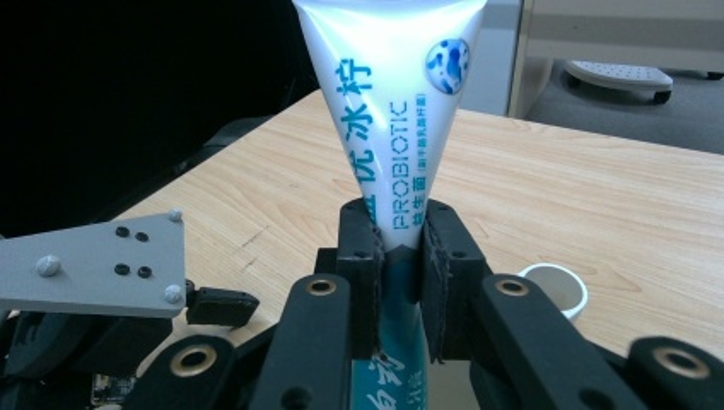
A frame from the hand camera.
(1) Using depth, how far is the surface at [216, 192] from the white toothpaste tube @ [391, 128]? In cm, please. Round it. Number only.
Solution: 33
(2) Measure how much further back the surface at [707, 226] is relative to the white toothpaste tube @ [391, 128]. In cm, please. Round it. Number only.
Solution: 19
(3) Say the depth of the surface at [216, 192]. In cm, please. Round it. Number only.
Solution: 37
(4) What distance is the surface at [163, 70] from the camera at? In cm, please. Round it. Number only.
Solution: 125
